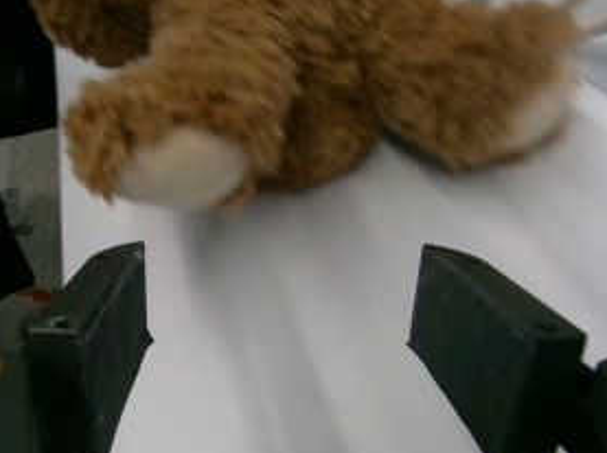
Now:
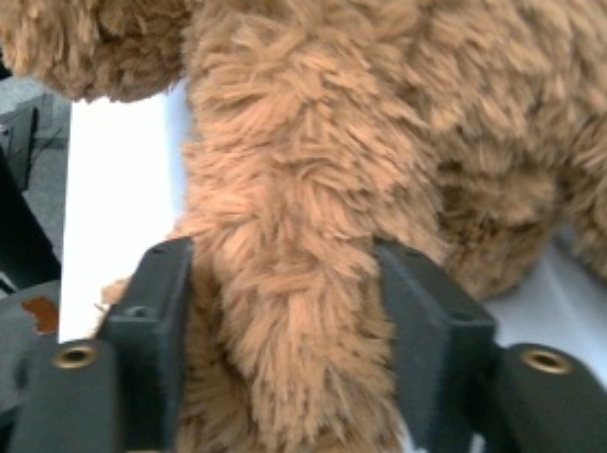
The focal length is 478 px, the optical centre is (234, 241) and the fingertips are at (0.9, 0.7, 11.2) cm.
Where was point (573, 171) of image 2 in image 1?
[364, 57]
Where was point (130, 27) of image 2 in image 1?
[119, 4]
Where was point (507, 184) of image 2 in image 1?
[333, 63]
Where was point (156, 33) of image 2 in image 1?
[133, 16]
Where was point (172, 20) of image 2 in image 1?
[142, 11]
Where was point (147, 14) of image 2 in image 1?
[129, 0]
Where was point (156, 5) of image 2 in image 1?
out of view
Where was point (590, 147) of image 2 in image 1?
[367, 39]
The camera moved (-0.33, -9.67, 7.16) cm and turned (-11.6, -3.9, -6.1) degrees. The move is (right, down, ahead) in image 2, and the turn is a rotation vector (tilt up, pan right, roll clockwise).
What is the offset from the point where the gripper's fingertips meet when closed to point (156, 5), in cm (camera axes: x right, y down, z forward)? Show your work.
In image 1: out of view, so can't triangulate
Depth by eye ≈ 14.6 cm
Right of the camera = (x - centre x) × depth / focal length = (156 - 234) × 14.6 / 478 = -2.4 cm
Down from the camera = (y - centre y) × depth / focal length = (5 - 241) × 14.6 / 478 = -7.2 cm
From the fingertips = (right, down, depth) - fingertips = (-2.4, -7.2, 14.6) - (0.9, 0.7, 11.2) = (-3.3, -7.9, 3.4) cm
Is that point where the fingertips would close? no
